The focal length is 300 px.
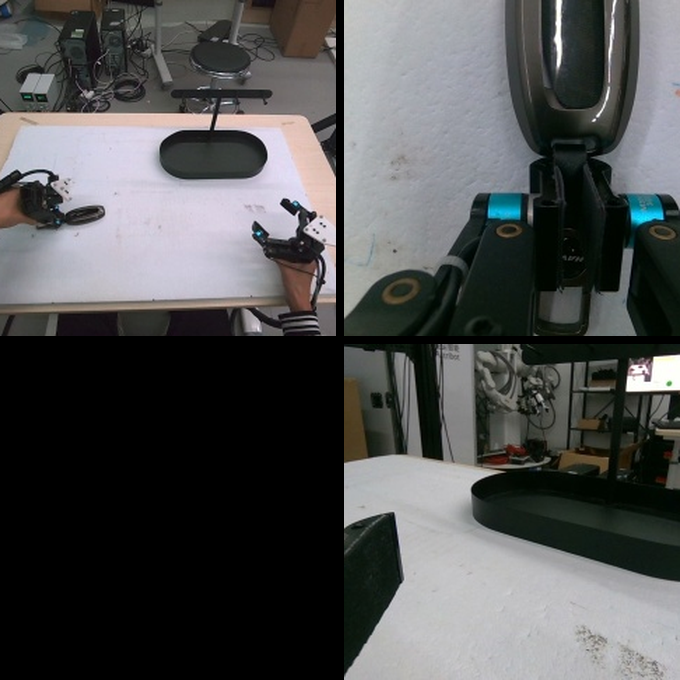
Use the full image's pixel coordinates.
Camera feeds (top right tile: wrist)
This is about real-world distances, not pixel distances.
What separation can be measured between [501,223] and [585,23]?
0.200 ft

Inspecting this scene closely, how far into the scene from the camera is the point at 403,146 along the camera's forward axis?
11.8 cm

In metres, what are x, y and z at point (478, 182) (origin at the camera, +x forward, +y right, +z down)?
(0.115, -0.012, 0.005)

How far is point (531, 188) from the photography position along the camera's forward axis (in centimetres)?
9.2

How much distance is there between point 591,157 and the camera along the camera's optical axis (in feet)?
0.29

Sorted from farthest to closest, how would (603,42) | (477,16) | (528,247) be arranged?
(477,16) → (603,42) → (528,247)

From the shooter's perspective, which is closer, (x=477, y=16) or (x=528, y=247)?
(x=528, y=247)

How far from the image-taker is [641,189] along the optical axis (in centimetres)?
10.7

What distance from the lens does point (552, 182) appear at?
0.269ft

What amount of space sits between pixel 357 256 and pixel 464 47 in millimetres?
91

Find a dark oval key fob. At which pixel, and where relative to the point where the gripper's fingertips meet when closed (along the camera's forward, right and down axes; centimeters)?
[574, 72], offset (-2.8, -0.2, -3.5)

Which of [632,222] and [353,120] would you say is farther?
[353,120]

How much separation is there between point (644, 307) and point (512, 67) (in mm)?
69

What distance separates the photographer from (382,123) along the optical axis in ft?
0.39

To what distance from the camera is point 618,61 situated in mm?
84

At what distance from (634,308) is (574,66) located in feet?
0.22

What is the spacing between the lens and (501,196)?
0.267ft

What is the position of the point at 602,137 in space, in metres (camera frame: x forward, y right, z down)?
(0.083, 0.025, -0.008)
